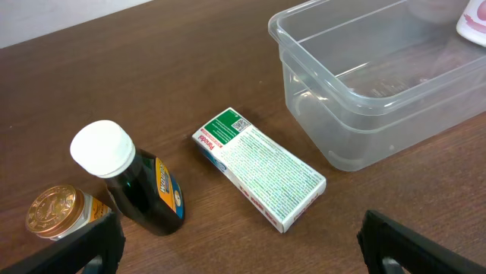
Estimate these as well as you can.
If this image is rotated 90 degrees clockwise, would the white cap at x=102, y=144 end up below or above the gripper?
above
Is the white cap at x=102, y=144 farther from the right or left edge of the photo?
right
